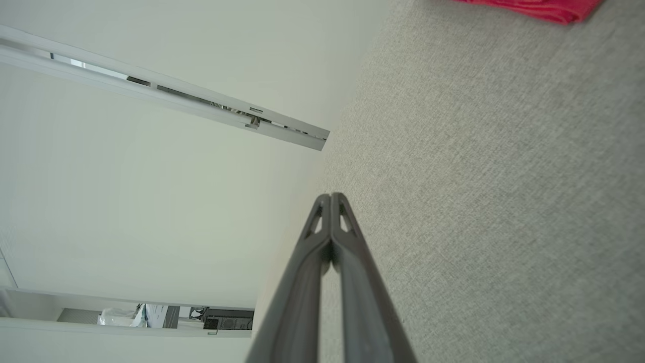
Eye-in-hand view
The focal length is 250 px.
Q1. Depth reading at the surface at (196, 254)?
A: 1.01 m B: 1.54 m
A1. A

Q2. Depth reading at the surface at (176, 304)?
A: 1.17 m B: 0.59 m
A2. A

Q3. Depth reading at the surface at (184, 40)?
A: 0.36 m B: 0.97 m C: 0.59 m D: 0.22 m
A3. C

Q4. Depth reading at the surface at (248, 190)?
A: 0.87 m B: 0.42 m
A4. A

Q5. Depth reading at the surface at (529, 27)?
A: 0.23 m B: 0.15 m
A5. B

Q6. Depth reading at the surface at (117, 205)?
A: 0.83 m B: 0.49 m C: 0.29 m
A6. A

